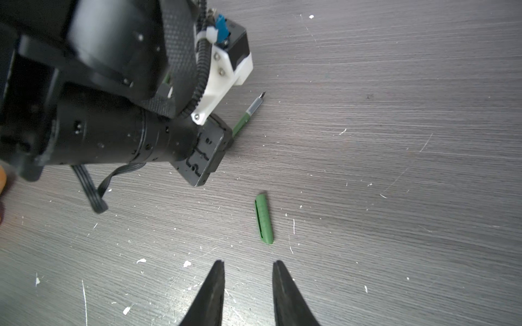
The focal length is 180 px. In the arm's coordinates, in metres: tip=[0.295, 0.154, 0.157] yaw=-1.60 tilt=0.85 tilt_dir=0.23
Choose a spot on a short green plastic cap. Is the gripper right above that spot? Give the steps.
Short green plastic cap: pixel (263, 218)
Spot straight below the gripper: (284, 250)
Gap right in the image ≈ -0.024 m
Gap up in the image ≈ 0.035 m
Image right, in the arm's axes = (cos(yaw), sin(yaw)) = (cos(-1.60), sin(-1.60)) = (-0.029, -1.000)
Image up, in the arm's axes = (-sin(yaw), cos(yaw)) = (1.000, -0.029)
Move = gap right × image right + gap up × image up = -0.024 × (-0.029, -1.000) + 0.035 × (1.000, -0.029) = (0.036, 0.023) m
Goal = tip + move = (0.295, 0.154) + (0.036, 0.023) = (0.331, 0.177) m
Length of the move = √(0.036² + 0.023²) = 0.043 m
Lined up (within 0.02 m)? 0.043 ≥ 0.02, so no
